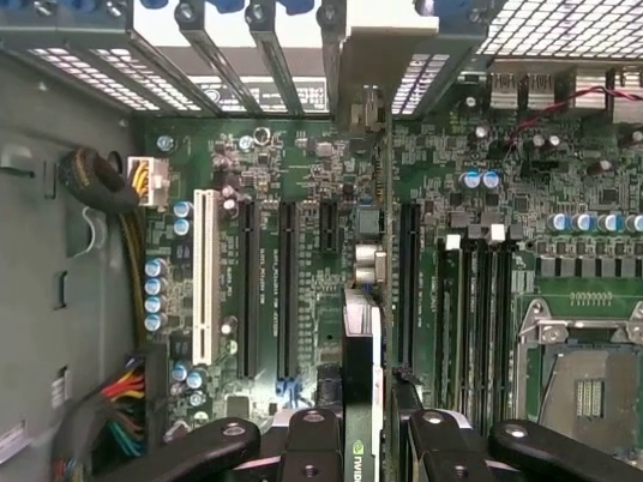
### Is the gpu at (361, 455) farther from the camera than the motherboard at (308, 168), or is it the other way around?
motherboard

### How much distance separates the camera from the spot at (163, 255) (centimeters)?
24.6

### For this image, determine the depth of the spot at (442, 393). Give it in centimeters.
24.1

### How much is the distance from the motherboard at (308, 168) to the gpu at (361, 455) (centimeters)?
15.1

